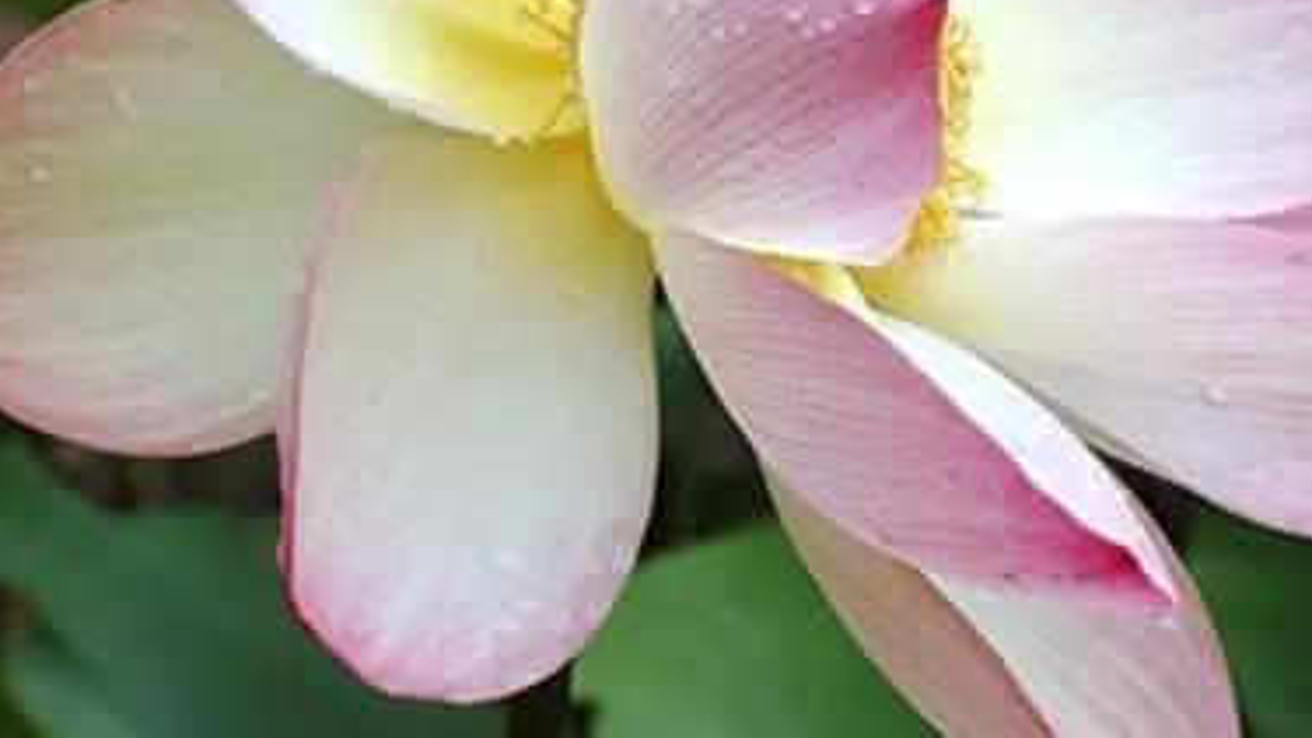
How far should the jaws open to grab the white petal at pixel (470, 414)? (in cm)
4.6 cm
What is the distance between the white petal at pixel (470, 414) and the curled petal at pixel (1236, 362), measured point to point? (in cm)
9.9 cm
